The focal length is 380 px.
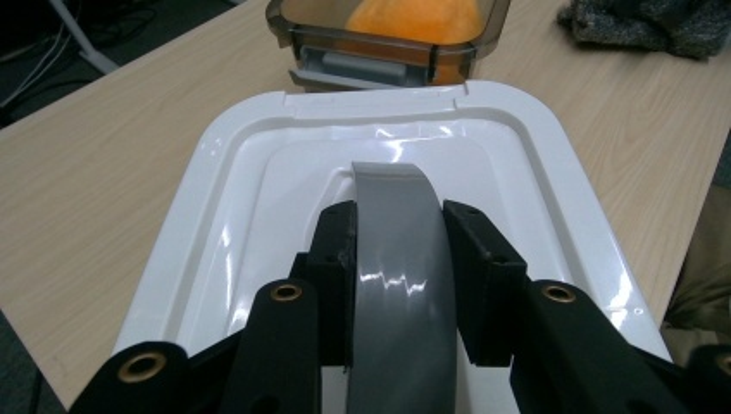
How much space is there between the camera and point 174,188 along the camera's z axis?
340 mm

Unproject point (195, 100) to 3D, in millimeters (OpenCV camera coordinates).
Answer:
(-190, -119, 416)

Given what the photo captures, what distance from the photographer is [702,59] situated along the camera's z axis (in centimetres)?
41.6

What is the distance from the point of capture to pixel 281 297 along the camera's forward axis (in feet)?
0.23

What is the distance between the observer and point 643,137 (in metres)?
0.35

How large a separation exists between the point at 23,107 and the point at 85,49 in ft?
1.20

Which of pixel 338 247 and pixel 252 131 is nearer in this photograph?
pixel 338 247

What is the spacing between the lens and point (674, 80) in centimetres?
39.7

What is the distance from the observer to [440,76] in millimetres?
242

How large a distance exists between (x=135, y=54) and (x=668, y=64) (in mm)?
2061

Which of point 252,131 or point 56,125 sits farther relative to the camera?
point 56,125

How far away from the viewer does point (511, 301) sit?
0.07m

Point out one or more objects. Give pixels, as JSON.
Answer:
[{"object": "grey strap handle", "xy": [399, 250]}]

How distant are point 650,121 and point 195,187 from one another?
0.41m

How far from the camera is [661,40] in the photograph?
1.366ft

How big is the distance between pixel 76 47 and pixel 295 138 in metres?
2.27

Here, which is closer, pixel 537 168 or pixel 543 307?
pixel 543 307

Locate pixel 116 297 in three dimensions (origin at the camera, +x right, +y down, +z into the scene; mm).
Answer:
(-188, 68, 280)
